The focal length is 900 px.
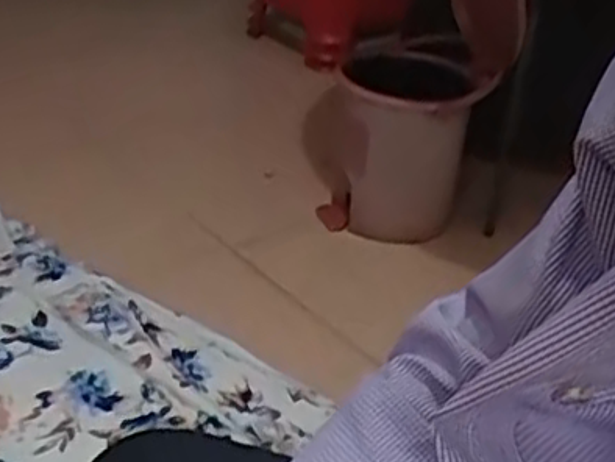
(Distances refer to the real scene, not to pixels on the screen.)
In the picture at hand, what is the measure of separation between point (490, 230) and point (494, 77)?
28.6cm

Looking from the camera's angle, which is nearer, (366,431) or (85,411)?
(366,431)

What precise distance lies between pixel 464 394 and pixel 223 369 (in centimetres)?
92.6

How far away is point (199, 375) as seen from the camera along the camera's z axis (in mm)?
1155

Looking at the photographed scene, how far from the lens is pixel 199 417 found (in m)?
1.123

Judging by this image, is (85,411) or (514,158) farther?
(514,158)

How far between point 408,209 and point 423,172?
75 millimetres

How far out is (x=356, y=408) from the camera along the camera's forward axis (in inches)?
15.62

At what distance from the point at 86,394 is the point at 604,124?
94.4 cm

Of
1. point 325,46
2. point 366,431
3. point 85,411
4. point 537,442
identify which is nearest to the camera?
point 537,442

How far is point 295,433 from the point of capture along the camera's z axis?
3.587ft

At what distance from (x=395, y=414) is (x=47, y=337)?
89.9 centimetres

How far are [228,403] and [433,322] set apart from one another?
0.755 metres

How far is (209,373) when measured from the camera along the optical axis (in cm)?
115.9

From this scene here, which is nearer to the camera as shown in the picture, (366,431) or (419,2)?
(366,431)

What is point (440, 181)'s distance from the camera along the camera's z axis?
5.206ft

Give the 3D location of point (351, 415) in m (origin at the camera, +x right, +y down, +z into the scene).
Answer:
(0.020, 0.081, 0.397)

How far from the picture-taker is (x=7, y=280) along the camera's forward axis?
4.090ft

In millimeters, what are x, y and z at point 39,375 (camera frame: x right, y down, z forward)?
(-332, 179, 1148)

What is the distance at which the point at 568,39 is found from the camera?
1.539 metres

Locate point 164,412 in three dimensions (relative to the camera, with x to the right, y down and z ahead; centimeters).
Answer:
(-17.4, 22.2, 112.0)

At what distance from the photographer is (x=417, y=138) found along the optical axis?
1.482 m

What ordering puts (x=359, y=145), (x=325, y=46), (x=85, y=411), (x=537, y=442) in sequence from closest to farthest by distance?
(x=537, y=442)
(x=85, y=411)
(x=359, y=145)
(x=325, y=46)
